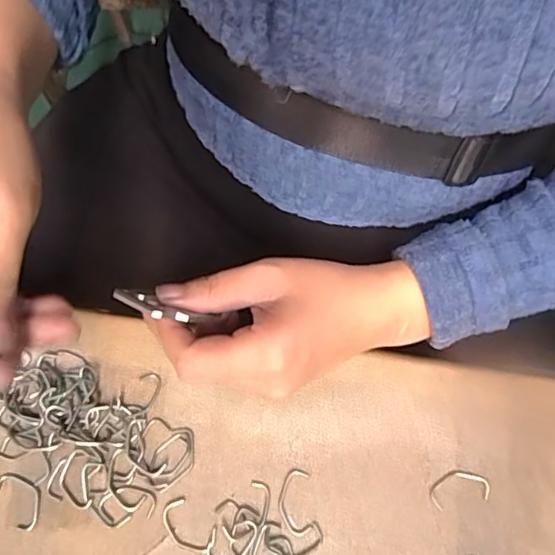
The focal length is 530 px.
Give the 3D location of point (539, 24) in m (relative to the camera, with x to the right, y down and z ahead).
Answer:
(0.076, -0.073, 0.165)

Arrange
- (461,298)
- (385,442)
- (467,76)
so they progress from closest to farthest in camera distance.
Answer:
(467,76)
(461,298)
(385,442)

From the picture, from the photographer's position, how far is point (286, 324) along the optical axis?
242 millimetres

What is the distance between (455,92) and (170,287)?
0.488ft

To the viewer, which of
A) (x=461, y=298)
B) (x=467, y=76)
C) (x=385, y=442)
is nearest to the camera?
(x=467, y=76)

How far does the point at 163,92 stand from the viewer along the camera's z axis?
0.391 metres

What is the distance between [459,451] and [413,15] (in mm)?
221

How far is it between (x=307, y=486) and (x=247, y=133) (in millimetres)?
198

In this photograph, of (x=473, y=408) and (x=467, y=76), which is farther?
(x=473, y=408)

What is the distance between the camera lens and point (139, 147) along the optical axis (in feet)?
1.246

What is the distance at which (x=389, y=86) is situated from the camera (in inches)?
7.75

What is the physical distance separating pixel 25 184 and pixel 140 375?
136 millimetres

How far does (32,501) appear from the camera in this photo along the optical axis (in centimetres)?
28.1

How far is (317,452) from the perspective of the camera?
291 mm

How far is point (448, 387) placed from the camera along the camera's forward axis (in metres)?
0.299

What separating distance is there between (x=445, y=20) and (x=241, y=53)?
0.084 meters

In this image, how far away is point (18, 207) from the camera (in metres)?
0.197

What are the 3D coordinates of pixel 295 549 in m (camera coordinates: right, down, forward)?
(0.010, 0.147, 0.275)

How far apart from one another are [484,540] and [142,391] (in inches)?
8.04

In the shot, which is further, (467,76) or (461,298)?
(461,298)

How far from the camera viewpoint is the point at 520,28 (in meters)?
0.167

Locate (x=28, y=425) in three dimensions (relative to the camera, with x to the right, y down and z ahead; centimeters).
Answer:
(-14.0, 8.5, 29.1)
